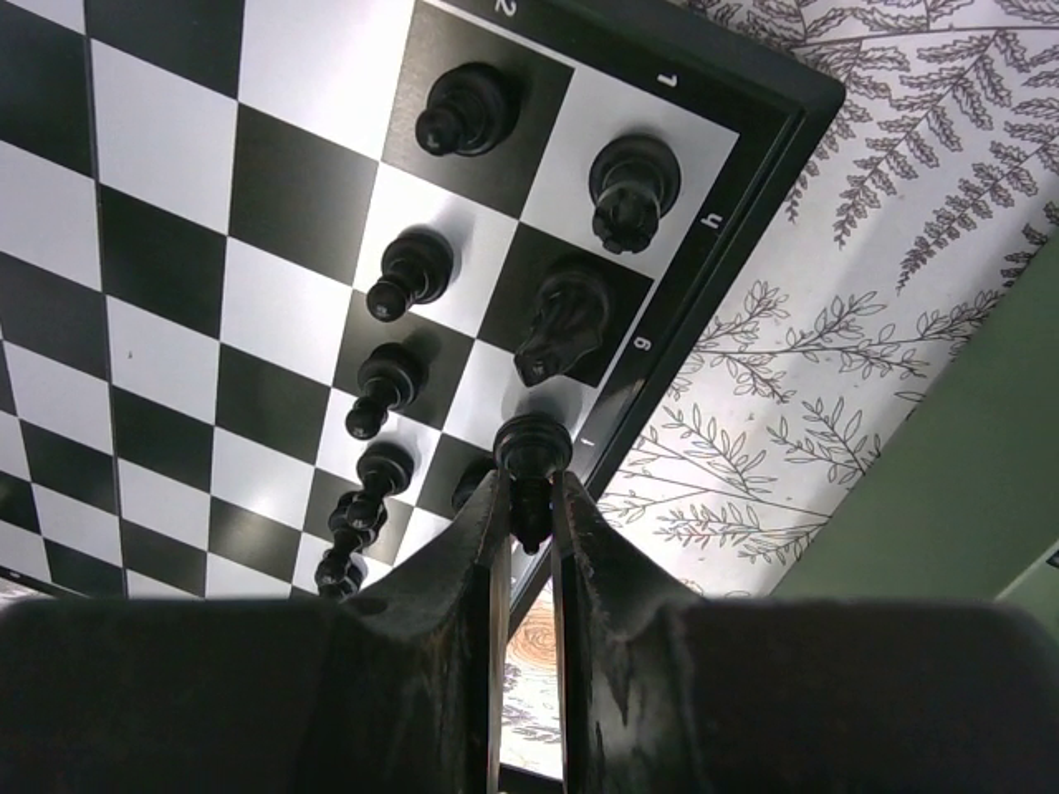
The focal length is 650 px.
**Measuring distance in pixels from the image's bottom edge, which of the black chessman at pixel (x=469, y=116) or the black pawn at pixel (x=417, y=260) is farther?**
the black chessman

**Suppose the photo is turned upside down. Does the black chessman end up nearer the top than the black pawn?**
no

